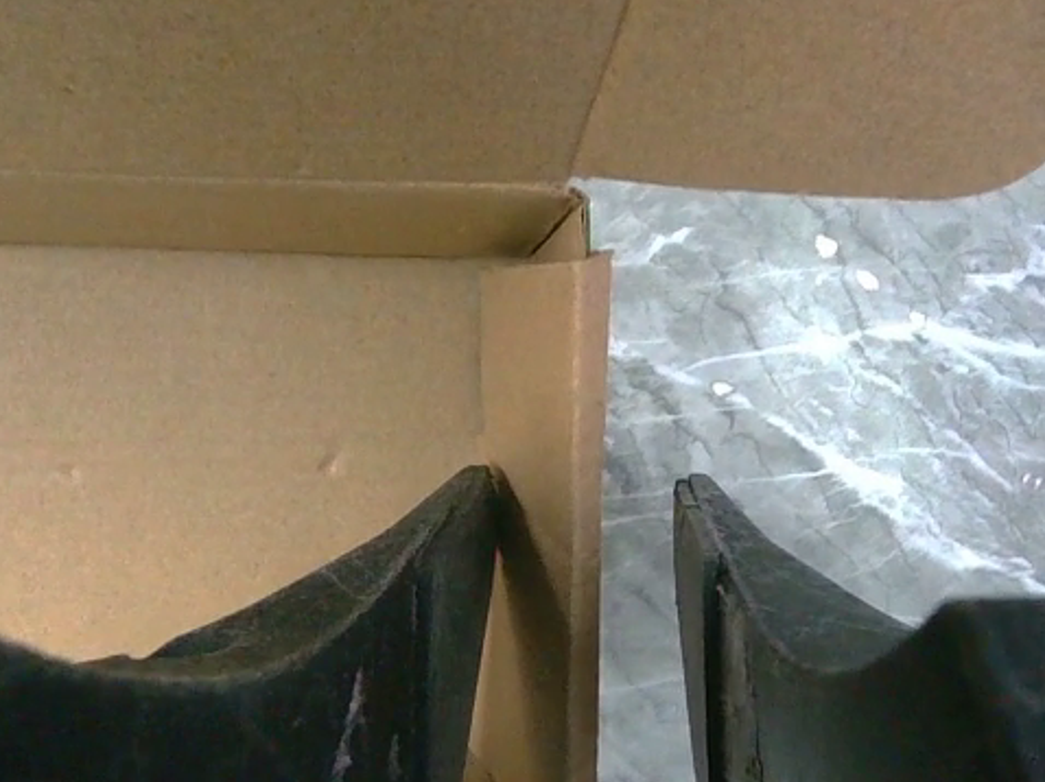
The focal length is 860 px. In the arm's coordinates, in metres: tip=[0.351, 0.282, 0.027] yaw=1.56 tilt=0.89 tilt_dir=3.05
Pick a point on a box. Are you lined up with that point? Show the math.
Box: pixel (173, 322)
Spot straight below the gripper: (602, 479)
Gap right in the picture ≈ -0.078 m
Gap up in the picture ≈ 0.028 m
Picture right, in the arm's axes = (cos(yaw), sin(yaw)) = (cos(1.56), sin(1.56)) = (0.011, 1.000)
Picture up, in the arm's axes = (-sin(yaw), cos(yaw)) = (-1.000, 0.011)
Move = gap right * picture right + gap up * picture up = -0.078 * (0.011, 1.000) + 0.028 * (-1.000, 0.011) = (-0.029, -0.078) m
Goal = tip + move = (0.351, 0.282) + (-0.029, -0.078) = (0.322, 0.204) m
Distance to move = sqrt((-0.029)^2 + (-0.078)^2) = 0.083 m
Lined up (within 0.02 m)? 0.083 >= 0.02, so no
